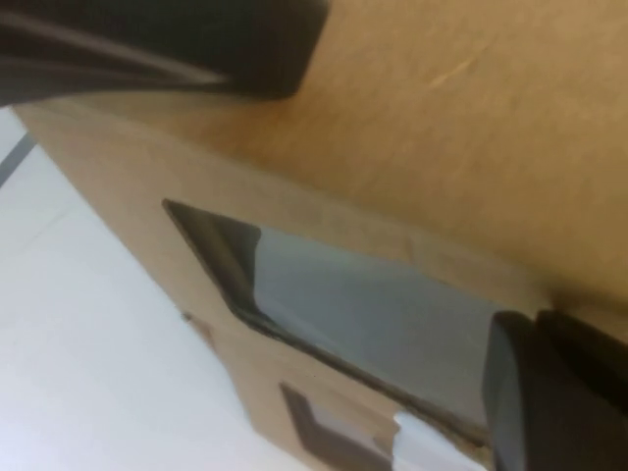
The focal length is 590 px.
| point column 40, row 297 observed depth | 543 mm |
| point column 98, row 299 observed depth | 526 mm |
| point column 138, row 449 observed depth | 425 mm |
